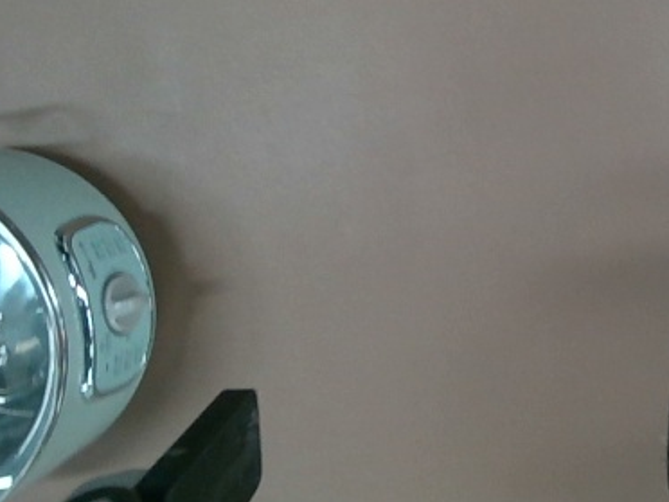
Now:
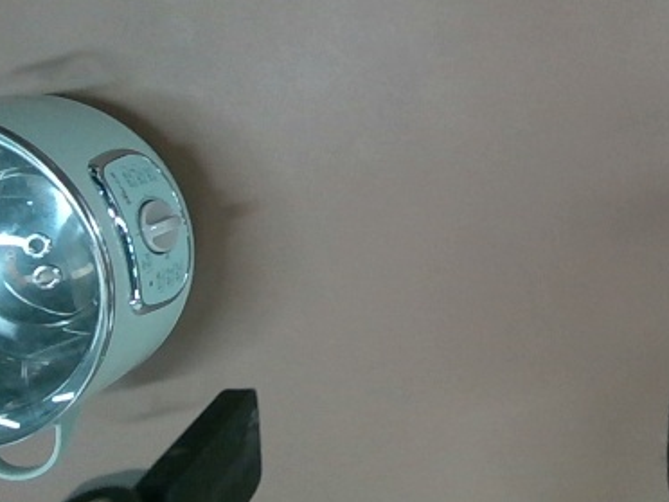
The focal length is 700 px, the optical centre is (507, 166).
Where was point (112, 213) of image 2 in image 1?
[73, 282]
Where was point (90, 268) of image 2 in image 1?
[35, 342]
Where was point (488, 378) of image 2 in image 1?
[458, 488]
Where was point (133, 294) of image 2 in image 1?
[86, 376]
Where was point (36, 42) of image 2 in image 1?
[10, 91]
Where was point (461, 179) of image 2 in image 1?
[449, 272]
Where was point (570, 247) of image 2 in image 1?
[557, 352]
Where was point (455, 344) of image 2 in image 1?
[427, 448]
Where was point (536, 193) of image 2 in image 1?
[526, 293]
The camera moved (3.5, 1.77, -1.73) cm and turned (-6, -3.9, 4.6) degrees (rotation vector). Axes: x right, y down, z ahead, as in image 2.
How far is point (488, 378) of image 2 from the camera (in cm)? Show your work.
In image 1: (458, 488)
Lens distortion: small
With the camera's turn undone = (458, 488) rotated by (6, 3.9, -4.6) degrees = (529, 404)
Parallax in x = 529 - 488 = 41 px
Pixels from centre = 529 - 507 = 22 px
Depth = (focal length * move right - pixels from centre * move ahead) / parallax = (700 * 3.5 - 22 * (-1.73)) / 41 = (2450 - (-38.06)) / 41 = 2488.06 / 41 = 60.7 cm
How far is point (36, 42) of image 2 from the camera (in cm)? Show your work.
In image 1: (10, 91)
Lens distortion: small
With the camera's turn undone = (10, 91) rotated by (6, 3.9, -4.6) degrees = (65, 58)
Parallax in x = 65 - 36 = 29 px
Pixels from centre = 65 - 507 = -442 px
Depth = (focal length * move right - pixels from centre * move ahead) / parallax = (700 * 3.5 - (-442) * (-1.73)) / 29 = (2450 - 764.66) / 29 = 1685.34 / 29 = 58.1 cm
